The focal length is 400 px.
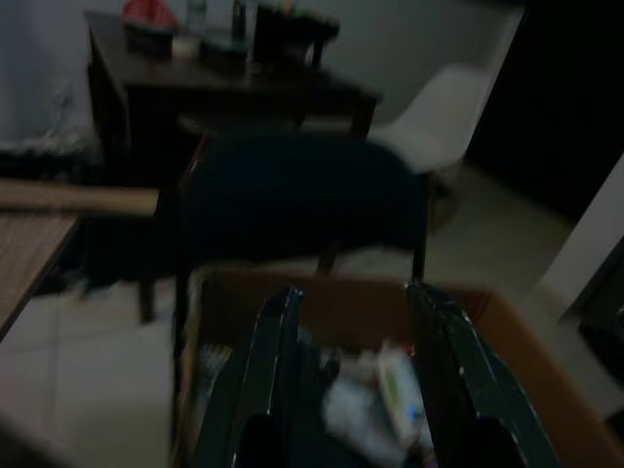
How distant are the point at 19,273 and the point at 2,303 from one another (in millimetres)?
30

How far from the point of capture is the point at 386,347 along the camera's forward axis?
63.4 cm

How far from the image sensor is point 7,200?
0.334 m

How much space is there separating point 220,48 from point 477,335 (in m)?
1.179

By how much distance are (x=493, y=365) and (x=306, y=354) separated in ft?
1.538

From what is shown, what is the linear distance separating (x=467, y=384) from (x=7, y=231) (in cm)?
36.8

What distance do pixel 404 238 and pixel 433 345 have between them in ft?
1.995

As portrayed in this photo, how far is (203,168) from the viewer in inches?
22.53

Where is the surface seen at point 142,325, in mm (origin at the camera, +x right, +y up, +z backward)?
(-499, -254, -1132)

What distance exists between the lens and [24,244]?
30.7 centimetres

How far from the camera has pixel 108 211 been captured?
34.8 centimetres

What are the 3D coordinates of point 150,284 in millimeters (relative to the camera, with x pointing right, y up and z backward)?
(-442, -127, -1050)

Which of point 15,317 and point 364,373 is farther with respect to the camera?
point 364,373

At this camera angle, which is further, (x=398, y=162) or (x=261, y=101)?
(x=261, y=101)

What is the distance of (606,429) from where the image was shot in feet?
1.493

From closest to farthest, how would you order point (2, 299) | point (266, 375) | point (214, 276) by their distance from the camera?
point (266, 375)
point (2, 299)
point (214, 276)

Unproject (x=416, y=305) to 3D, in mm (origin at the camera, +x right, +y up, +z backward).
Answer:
(25, -18, -101)

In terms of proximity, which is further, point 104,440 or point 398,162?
point 104,440

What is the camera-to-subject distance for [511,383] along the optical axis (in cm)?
7.1

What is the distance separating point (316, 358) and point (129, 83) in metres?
0.656

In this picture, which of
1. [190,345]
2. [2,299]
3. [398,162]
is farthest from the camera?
[398,162]

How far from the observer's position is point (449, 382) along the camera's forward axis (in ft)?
0.253

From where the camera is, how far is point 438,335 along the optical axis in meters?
0.084
